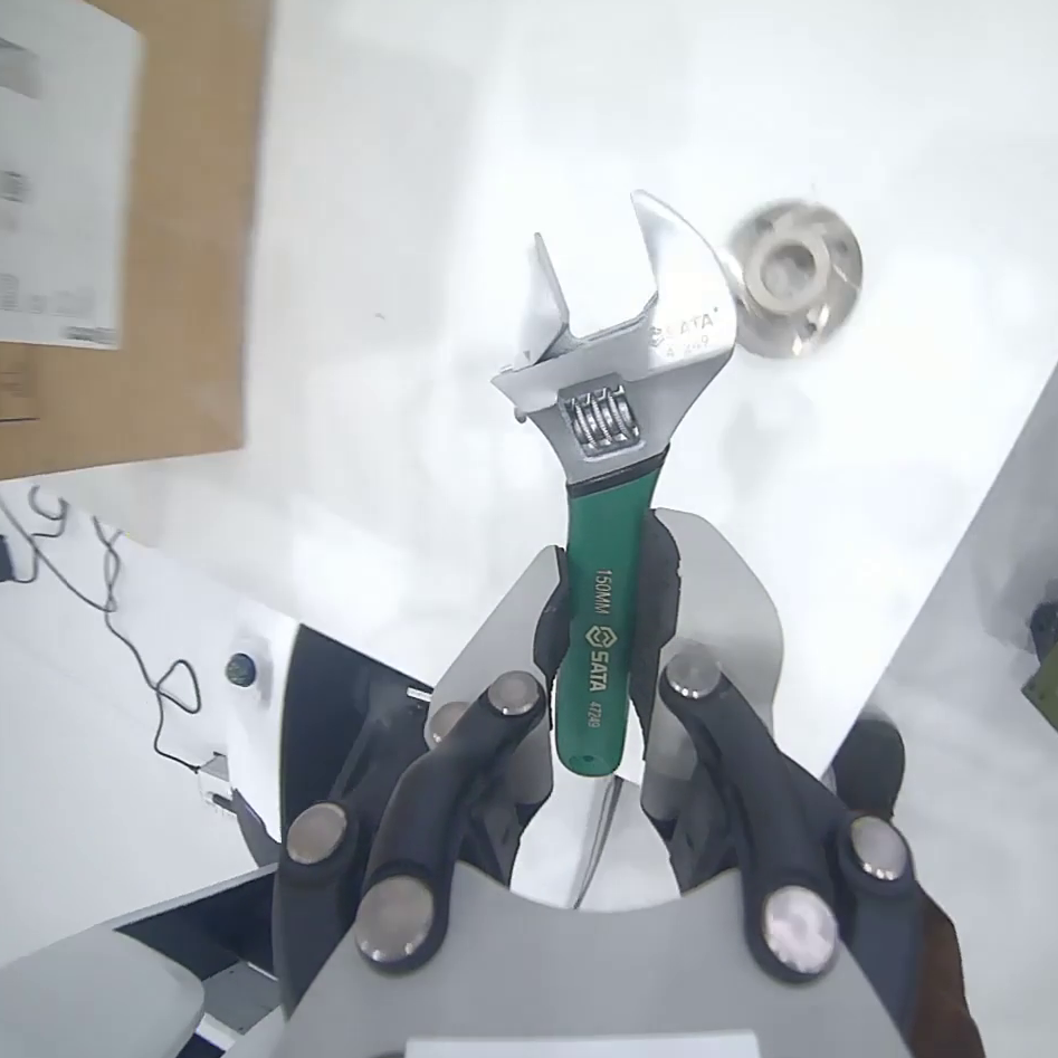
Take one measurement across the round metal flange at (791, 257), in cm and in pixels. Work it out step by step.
True size ≈ 5.8 cm
Opposite edges: (782, 202), (809, 351)
Size in pixels = √((809 − 782)² + (351 − 202)²) = 151 px
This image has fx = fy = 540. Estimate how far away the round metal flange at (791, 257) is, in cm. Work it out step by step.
Depth = focal length × true size ÷ size in pixels = 540 × 5.8 ÷ 151 = 20.7 cm
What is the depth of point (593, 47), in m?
0.209
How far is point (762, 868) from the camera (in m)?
0.061
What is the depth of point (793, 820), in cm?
6.7
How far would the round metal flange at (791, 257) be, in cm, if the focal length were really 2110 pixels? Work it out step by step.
Depth = focal length × true size ÷ size in pixels = 2110 × 5.8 ÷ 151 = 81.0 cm
